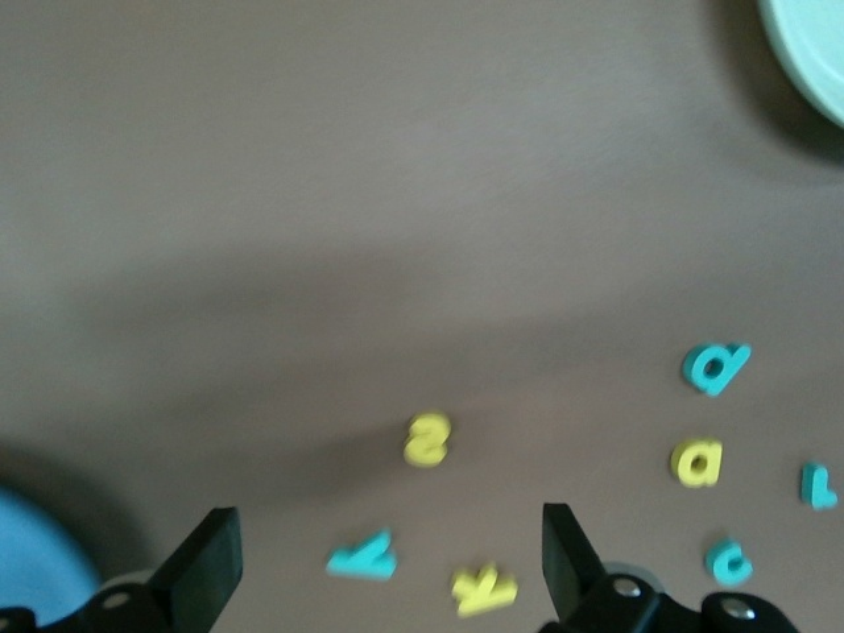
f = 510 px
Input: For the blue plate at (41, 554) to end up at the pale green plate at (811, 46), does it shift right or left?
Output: Right
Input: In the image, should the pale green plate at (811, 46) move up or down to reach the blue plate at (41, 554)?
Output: Down
